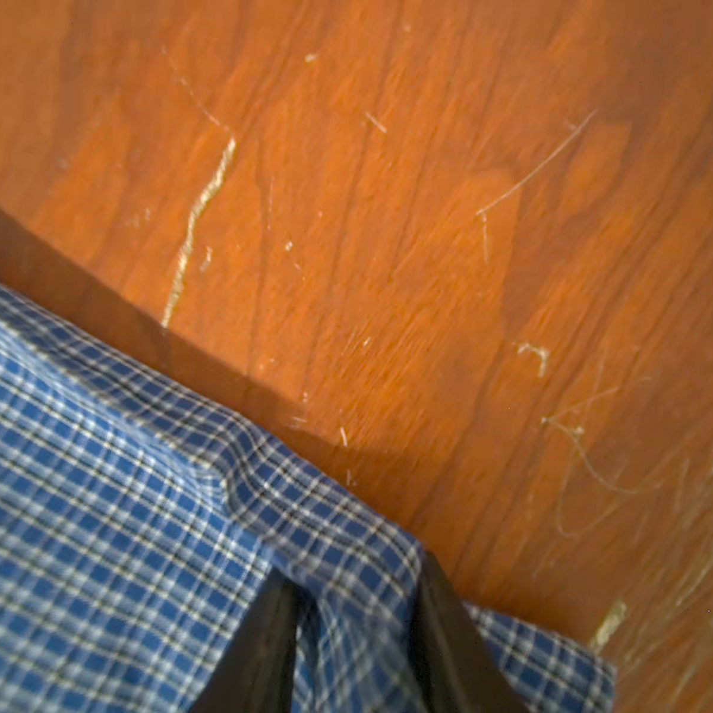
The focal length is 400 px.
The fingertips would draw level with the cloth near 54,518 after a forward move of 0.7 cm.
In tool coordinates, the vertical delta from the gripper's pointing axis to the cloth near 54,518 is 1.1 cm up.
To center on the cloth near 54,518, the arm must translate left.
